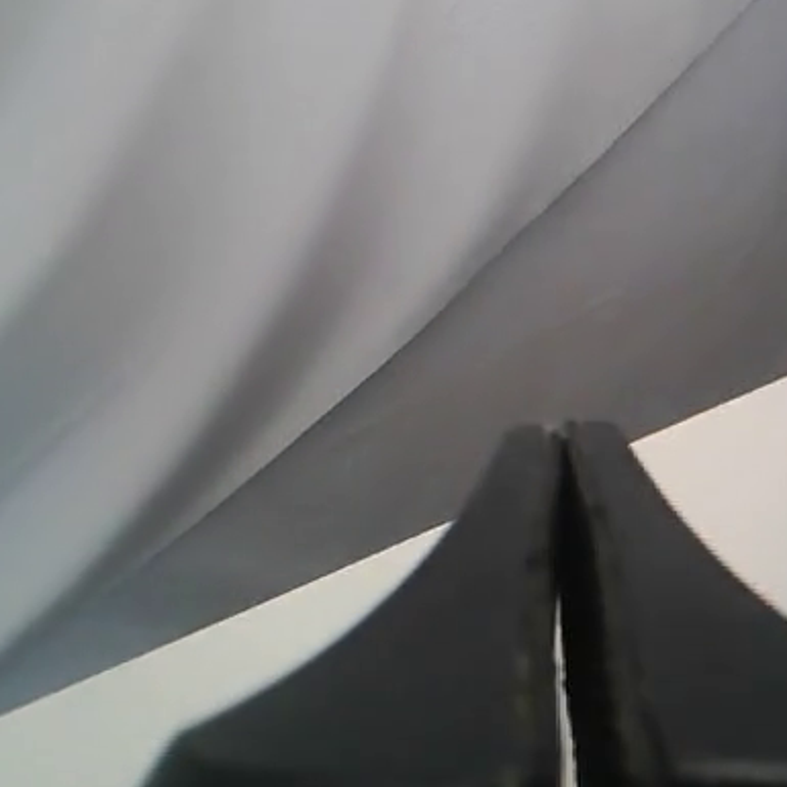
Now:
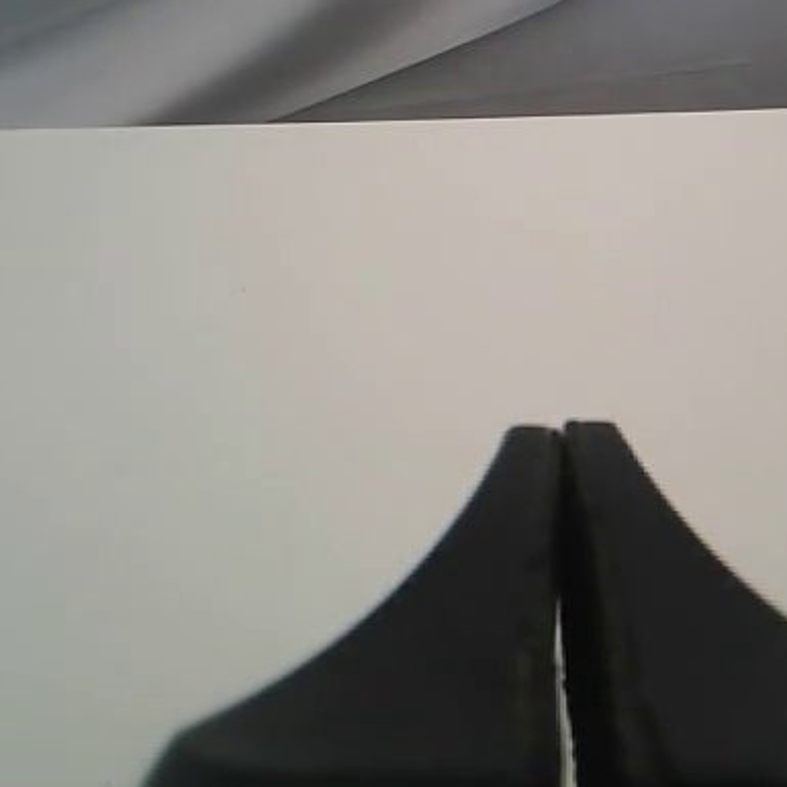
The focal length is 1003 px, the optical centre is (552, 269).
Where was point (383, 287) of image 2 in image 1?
out of view
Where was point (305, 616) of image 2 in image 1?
out of view
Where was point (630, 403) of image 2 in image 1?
out of view
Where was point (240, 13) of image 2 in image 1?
[164, 415]
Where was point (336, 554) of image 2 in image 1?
out of view
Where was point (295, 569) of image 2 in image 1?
out of view
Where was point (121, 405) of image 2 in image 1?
out of view
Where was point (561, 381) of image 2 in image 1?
out of view
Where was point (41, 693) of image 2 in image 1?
out of view
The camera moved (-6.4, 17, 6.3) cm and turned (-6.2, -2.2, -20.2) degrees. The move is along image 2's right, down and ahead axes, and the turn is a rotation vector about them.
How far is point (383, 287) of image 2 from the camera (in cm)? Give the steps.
In image 1: out of view, so can't triangulate
Estimated depth: about 50.5 cm
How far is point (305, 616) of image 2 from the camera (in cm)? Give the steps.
In image 1: out of view, so can't triangulate
Estimated depth: about 33.3 cm
